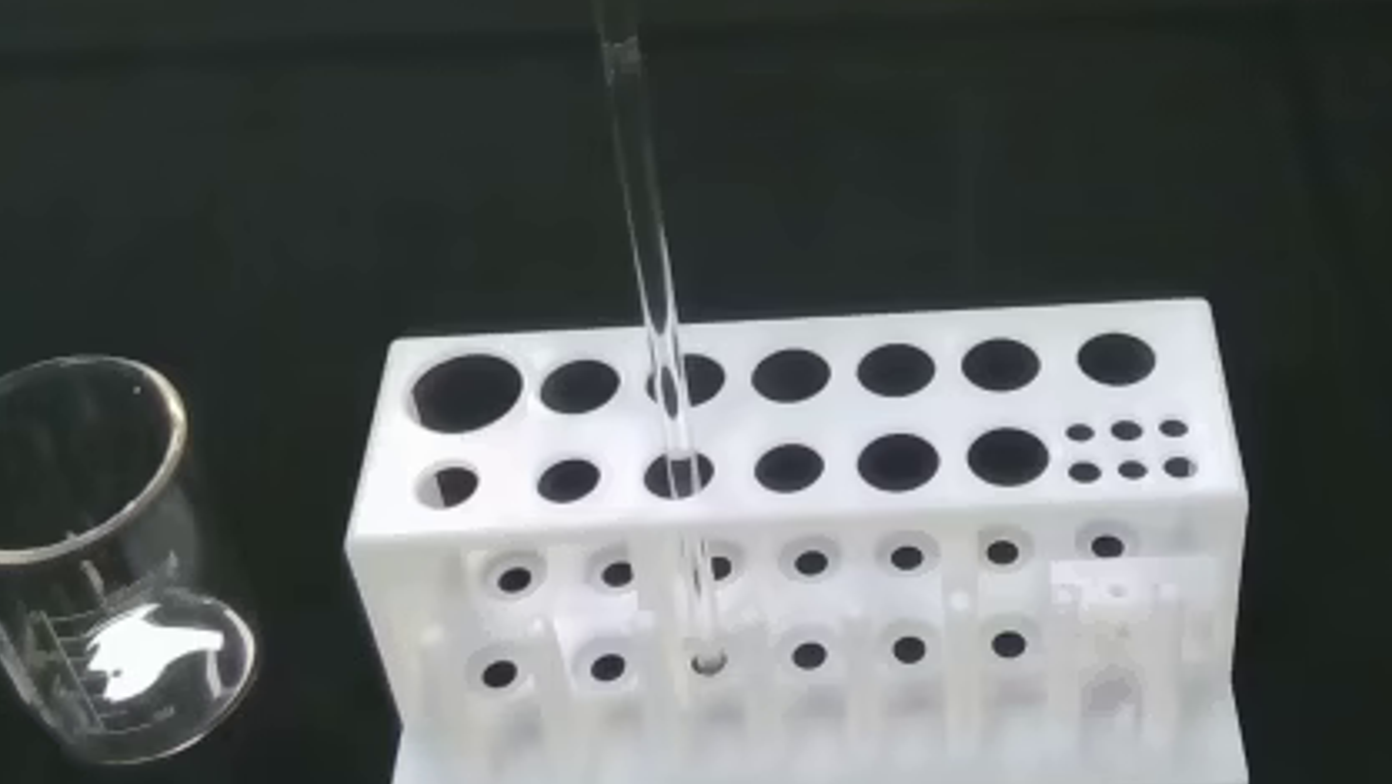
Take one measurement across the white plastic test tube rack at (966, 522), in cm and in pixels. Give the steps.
Real size ≈ 22.6 cm
Edges: (361, 594), (1240, 542)
Size in the image = √((1240 - 361)² + (594 - 542)²) = 881 px
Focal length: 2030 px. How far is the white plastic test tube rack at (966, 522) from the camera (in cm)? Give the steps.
Depth = focal length · real size / size in the image = 2030 · 22.6 / 881 = 52.1 cm
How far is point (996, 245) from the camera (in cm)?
71.4
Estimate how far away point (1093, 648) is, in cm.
56.1
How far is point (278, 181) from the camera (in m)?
0.74
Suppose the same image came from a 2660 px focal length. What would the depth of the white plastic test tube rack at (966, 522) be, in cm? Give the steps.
Depth = focal length · real size / size in the image = 2660 · 22.6 / 881 = 68.2 cm
